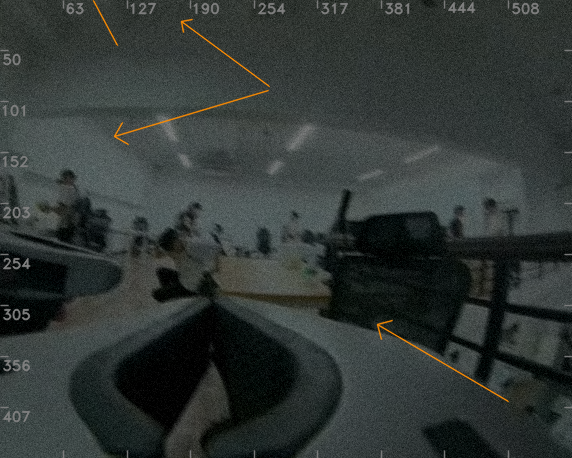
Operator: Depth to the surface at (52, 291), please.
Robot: about 0.09 m
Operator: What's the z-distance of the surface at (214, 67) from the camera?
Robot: about 1.75 m
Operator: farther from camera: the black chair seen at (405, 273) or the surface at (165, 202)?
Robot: the surface at (165, 202)
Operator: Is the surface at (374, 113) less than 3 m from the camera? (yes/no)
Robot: yes
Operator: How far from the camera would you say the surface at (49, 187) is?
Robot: about 1.99 m
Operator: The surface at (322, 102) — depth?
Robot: about 2.09 m
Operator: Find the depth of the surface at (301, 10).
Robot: about 1.89 m
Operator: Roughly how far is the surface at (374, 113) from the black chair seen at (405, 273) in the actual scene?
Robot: about 2.05 m
